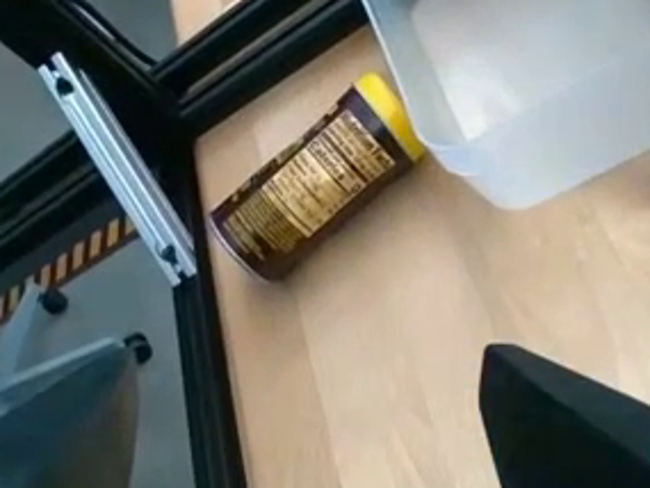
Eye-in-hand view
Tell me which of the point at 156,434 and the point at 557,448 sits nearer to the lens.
The point at 557,448.
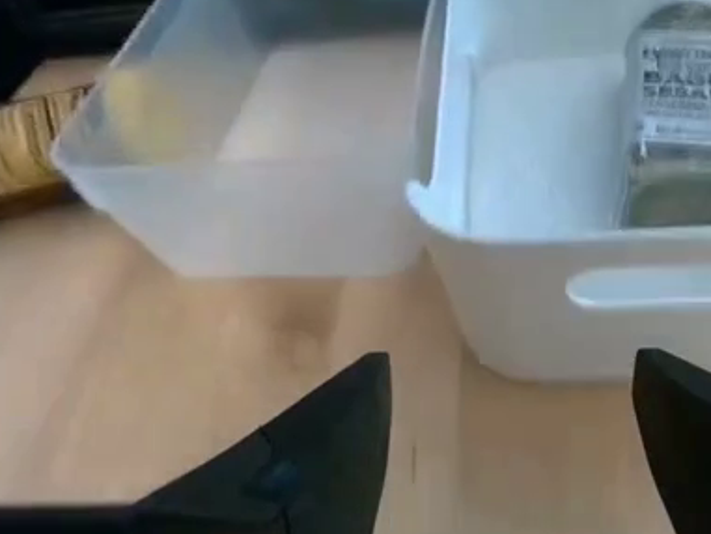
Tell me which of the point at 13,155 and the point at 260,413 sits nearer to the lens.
The point at 260,413.
